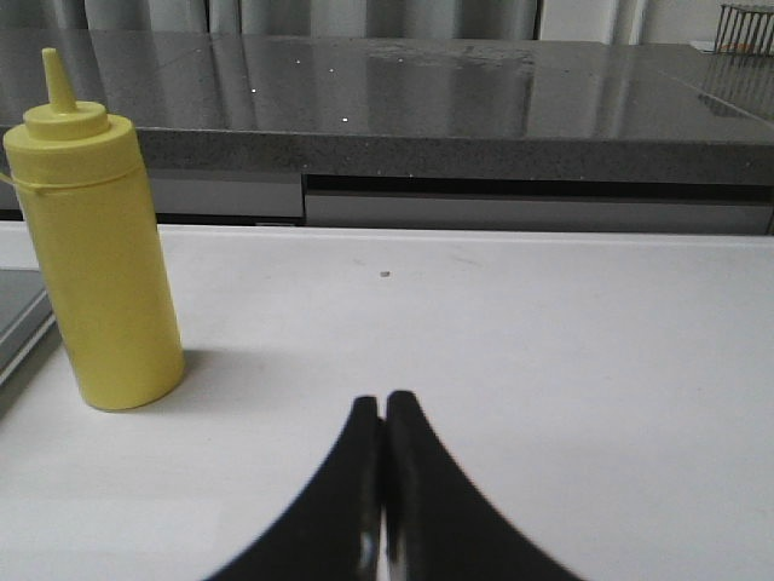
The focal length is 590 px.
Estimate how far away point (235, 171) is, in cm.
57.1
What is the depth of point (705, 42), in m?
1.03
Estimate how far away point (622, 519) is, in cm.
29.3
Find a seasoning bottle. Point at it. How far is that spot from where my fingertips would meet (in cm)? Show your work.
Where the fingertips would meet: pixel (398, 440), depth ≈ 11.7 cm
Seasoning bottle: pixel (98, 242), depth ≈ 30.4 cm
Forward = object depth - fingertip depth = 30.4 - 11.7 = 18.7 cm
Right of the fingertips ≈ -14.7 cm
Down from the fingertips ≈ -4.9 cm
Straight-line distance = √(forward² + right² + down²) = √(18.7² + (-14.7)² + (-4.9)²) = 24.3 cm
